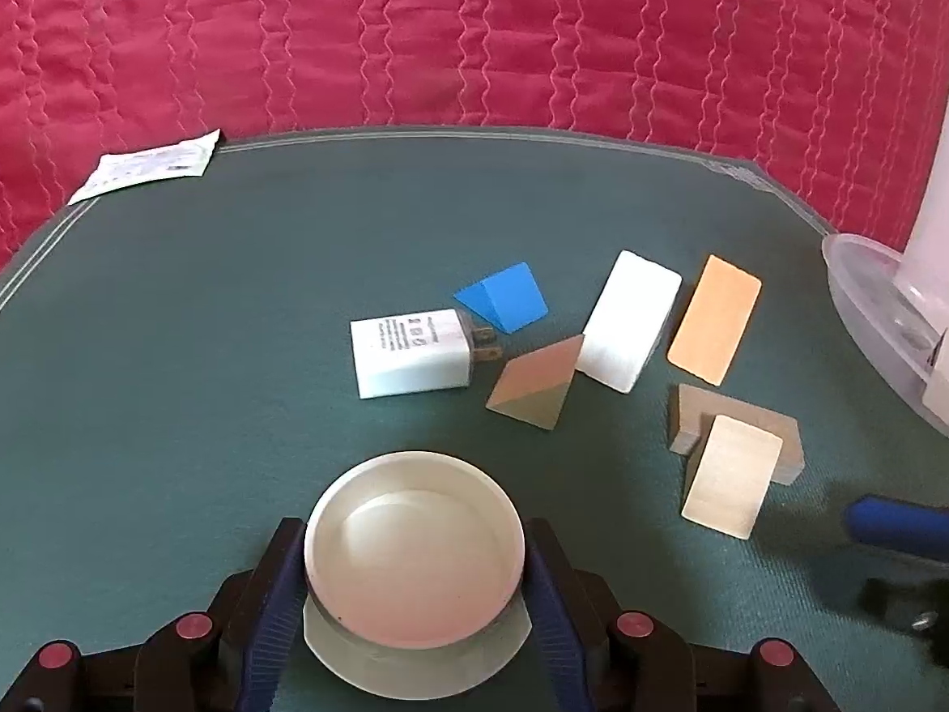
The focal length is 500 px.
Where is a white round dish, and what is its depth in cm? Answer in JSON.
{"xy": [413, 547], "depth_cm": 11.2}
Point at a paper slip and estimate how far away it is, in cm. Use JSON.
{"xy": [179, 159], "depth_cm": 40.3}
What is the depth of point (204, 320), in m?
0.232
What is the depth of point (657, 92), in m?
0.448
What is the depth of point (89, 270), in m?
0.276
